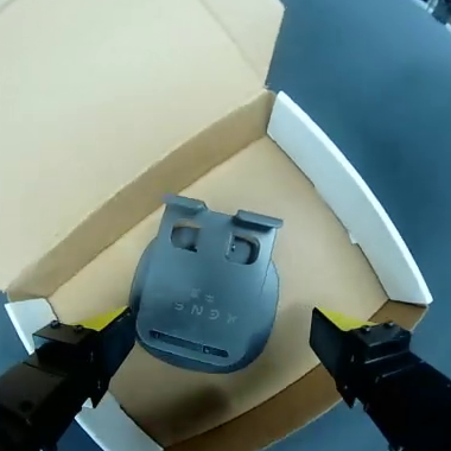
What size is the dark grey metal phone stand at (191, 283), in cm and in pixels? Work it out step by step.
Actual size ~ 8.6 cm
Endpoints: (136, 271), (276, 303)
Size in pixels = sqrt((276 - 136)**2 + (303 - 271)**2) = 144 px
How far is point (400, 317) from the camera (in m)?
0.11
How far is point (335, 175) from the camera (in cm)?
12.6
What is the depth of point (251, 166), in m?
0.15
